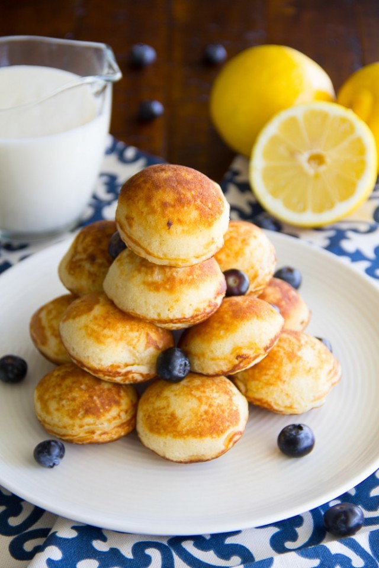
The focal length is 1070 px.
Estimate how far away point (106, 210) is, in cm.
59.8
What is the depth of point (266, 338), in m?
0.409
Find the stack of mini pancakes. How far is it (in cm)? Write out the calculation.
Location: (169, 316)
Edge pixels: (41, 306), (337, 361)
Size in the image = √((337 - 41)² + (361 - 306)²) = 301 px
Actual size ≈ 11.5 cm
Distance from the camera = focal length · actual size / size in the image = 1070 · 11.5 / 301 = 40.9 cm
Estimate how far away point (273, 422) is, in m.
0.431
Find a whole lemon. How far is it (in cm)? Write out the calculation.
Location: (263, 90)
Edge pixels: (212, 120), (314, 61)
Size in the image = √((314 - 212)² + (120 - 61)²) = 118 px
Actual size ≈ 6.7 cm
Distance from the camera = focal length · actual size / size in the image = 1070 · 6.7 / 118 = 60.8 cm
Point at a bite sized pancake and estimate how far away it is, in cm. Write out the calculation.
Location: (165, 290)
Edge pixels: (103, 283), (222, 297)
Size in the image = √((222 - 103)² + (297 - 283)²) = 120 px
Actual size ≈ 4.5 cm
Distance from the camera = focal length · actual size / size in the image = 1070 · 4.5 / 120 = 40.1 cm
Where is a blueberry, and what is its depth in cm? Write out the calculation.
Location: (343, 519)
Edge pixels: (324, 523), (363, 516)
Size in the image = √((363 - 324)² + (523 - 516)²) = 40 px
Actual size ≈ 1.5 cm
Distance from the camera = focal length · actual size / size in the image = 1070 · 1.5 / 40 = 40.1 cm
